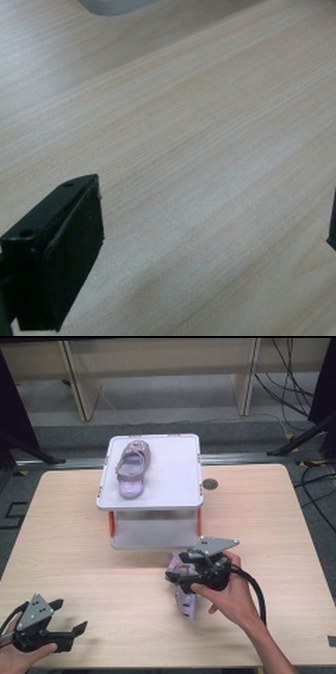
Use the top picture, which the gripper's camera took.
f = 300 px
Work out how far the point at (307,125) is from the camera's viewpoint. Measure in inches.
about 6.6 inches
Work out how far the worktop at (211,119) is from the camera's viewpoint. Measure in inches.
about 6.8 inches
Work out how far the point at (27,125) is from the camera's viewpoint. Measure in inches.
about 6.9 inches
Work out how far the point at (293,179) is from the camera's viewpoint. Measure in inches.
about 5.8 inches
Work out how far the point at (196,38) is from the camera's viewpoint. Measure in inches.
about 8.6 inches
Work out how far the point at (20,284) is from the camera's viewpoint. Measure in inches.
about 2.6 inches
